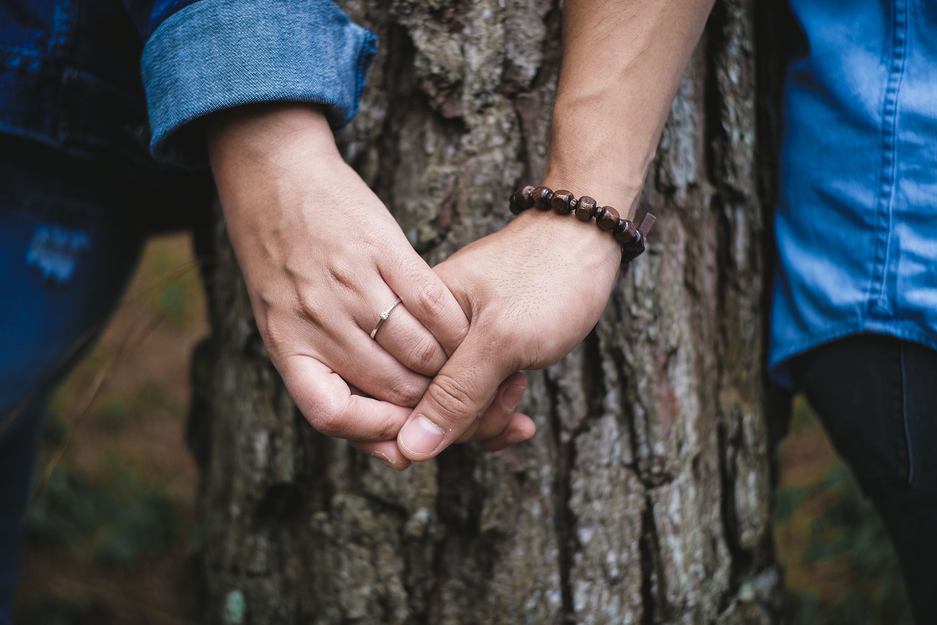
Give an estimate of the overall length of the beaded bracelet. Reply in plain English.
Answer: 63 mm or so.
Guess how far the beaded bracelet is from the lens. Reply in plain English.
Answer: Close to 375 mm.
